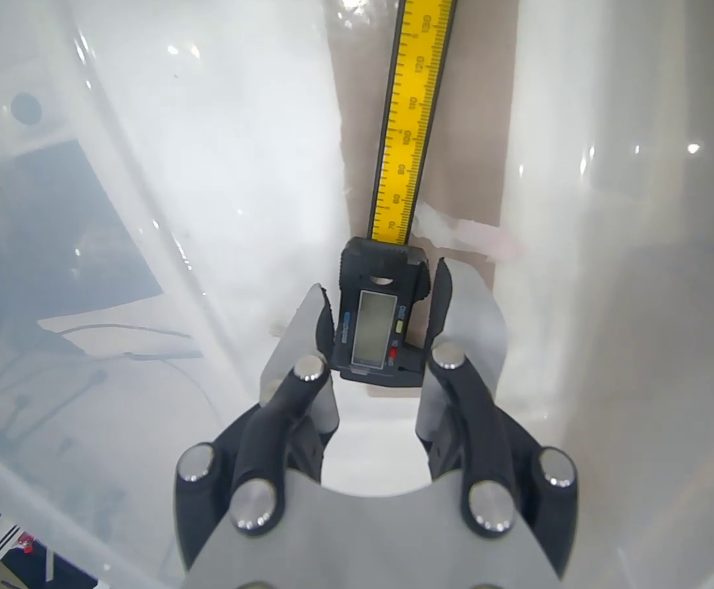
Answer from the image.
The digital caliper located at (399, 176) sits 10.5cm from the camera.
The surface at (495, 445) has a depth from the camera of 6.5cm.
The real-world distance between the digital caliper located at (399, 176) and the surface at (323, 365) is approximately 6.6cm.
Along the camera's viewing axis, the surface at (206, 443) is 7.4cm out.
